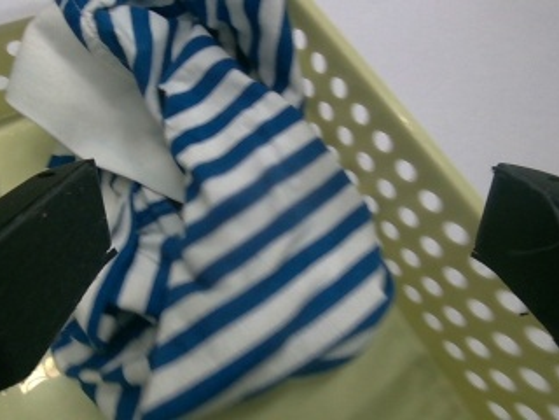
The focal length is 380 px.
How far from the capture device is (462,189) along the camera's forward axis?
136mm

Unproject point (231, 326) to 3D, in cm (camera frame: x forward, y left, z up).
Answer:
(13.2, 1.7, -4.1)

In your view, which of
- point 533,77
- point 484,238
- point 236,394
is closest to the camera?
point 484,238

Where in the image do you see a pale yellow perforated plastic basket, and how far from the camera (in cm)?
[421, 217], 15.6 cm

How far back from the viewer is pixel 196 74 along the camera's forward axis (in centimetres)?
17.0

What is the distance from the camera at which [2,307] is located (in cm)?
5.7

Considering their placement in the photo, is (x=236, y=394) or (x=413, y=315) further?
(x=413, y=315)

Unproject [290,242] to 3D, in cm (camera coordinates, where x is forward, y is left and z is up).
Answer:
(15.1, -0.4, -1.3)

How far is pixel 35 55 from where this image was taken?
158 mm

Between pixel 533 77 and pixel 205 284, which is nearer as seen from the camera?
pixel 205 284

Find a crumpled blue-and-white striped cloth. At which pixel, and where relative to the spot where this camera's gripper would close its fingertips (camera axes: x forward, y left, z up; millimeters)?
(264,263), offset (37, 7, -25)

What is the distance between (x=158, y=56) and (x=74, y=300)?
12.6 cm

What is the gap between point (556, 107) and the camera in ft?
0.931

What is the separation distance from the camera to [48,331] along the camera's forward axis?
0.221 feet

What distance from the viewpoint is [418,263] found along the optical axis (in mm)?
169

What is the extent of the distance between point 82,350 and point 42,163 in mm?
100

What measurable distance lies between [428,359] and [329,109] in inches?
5.19

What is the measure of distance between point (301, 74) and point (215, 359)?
0.126m

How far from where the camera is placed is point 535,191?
0.074 meters
